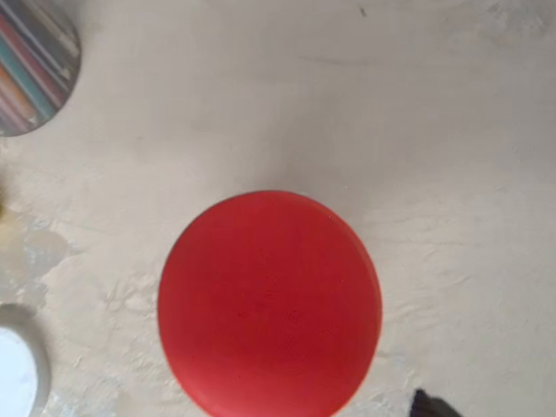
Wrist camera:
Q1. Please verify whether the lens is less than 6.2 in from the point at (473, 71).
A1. nope

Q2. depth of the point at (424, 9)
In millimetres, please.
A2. roughly 251 mm

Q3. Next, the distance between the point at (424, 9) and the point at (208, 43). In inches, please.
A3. roughly 4.6 in

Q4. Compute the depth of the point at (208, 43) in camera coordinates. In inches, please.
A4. roughly 10.0 in

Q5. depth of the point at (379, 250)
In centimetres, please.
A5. roughly 23.8 cm

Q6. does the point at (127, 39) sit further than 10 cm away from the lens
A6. yep

